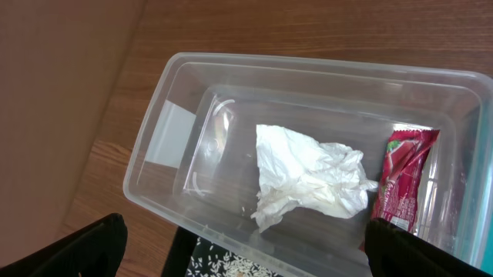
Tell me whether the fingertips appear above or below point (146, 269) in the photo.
Above.
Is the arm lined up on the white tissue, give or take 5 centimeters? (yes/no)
No.
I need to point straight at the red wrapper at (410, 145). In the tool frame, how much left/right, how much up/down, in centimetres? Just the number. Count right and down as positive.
(16.7, 4.4)
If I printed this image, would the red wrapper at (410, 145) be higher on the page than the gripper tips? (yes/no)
Yes.
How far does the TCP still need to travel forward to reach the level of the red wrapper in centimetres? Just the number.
15.5
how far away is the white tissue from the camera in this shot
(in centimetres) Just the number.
27.1
